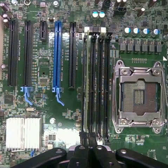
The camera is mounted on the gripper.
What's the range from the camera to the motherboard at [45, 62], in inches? Estimated at 7.6 inches.
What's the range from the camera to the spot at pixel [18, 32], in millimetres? 193 millimetres from the camera.
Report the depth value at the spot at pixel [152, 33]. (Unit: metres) Estimated at 0.200 metres.
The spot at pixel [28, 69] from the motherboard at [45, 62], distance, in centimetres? Roughly 2.6 centimetres.
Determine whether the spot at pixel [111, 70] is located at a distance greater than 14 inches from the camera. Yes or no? No.
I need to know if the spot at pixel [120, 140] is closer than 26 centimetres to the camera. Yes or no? Yes.
